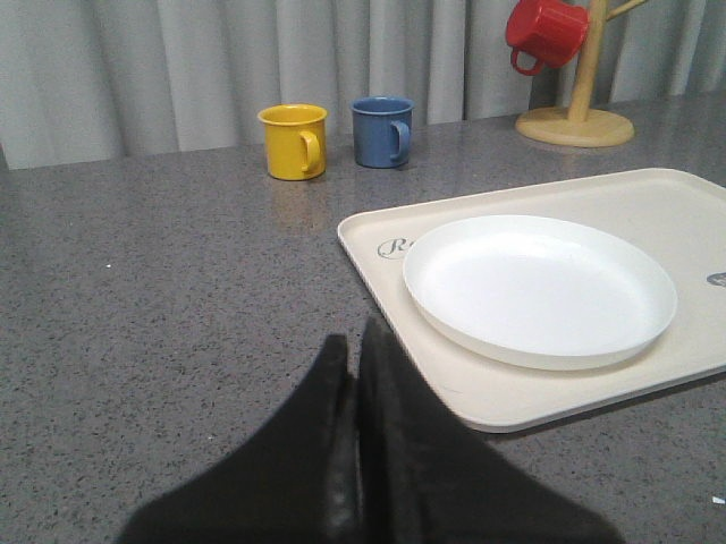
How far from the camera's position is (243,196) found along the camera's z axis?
0.590 meters

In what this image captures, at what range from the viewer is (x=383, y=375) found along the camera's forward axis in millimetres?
98

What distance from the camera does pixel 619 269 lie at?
41.9 centimetres

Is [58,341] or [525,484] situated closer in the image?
[525,484]

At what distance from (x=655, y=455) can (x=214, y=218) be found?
414mm

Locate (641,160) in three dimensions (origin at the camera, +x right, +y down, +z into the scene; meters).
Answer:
(0.323, -0.101, 0.653)

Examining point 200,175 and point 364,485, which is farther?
point 200,175

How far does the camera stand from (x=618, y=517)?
0.829 feet

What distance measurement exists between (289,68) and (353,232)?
1.033ft

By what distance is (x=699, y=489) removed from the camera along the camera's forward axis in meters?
0.264

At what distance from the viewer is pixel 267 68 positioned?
71.8 cm

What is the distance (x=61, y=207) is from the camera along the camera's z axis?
0.571 metres

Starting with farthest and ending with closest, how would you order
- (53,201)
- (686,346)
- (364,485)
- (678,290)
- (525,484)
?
(53,201)
(678,290)
(686,346)
(364,485)
(525,484)

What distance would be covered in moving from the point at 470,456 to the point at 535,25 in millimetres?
665

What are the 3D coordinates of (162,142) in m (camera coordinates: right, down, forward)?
(-0.260, -0.135, 0.723)

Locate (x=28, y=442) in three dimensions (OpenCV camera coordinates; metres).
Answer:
(-0.179, 0.105, 0.300)

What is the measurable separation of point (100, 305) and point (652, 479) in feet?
1.211

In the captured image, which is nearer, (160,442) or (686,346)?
(160,442)

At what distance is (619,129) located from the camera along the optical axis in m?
0.726

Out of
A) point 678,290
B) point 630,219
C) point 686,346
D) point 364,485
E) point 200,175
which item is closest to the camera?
point 364,485

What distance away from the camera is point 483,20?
30.17 inches

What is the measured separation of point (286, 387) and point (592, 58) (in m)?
0.602
